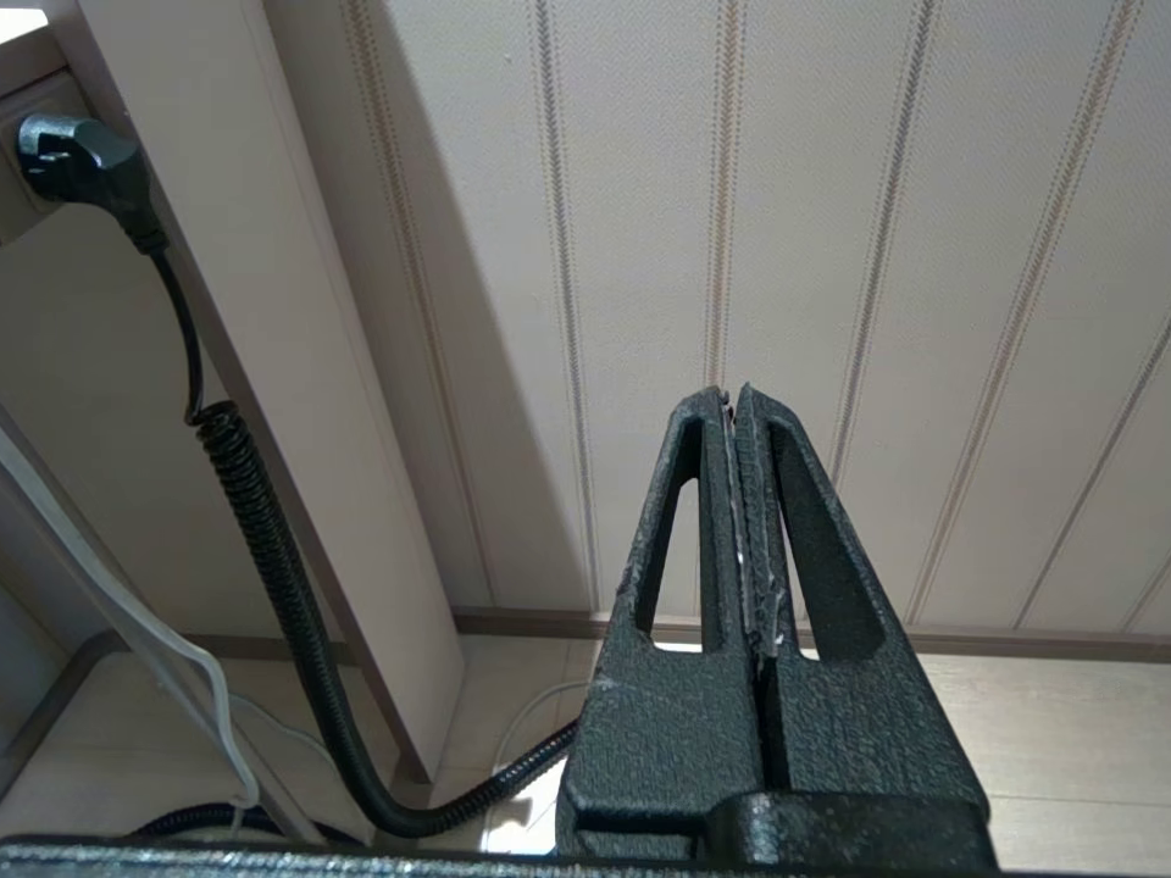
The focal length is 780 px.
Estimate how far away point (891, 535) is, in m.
0.749
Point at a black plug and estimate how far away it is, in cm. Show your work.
Position in the image: (79, 162)
Edges: (83, 203), (120, 137)
Apparent size = √((120 − 83)² + (203 − 137)²) = 76 px
Physical size ≈ 3.3 cm
Distance = focal length × physical size / apparent size = 780 × 3.3 / 76 = 33.9 cm
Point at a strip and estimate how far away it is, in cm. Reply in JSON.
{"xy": [980, 428], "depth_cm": 65.1}
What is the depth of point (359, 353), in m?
0.615
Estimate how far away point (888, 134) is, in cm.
50.8
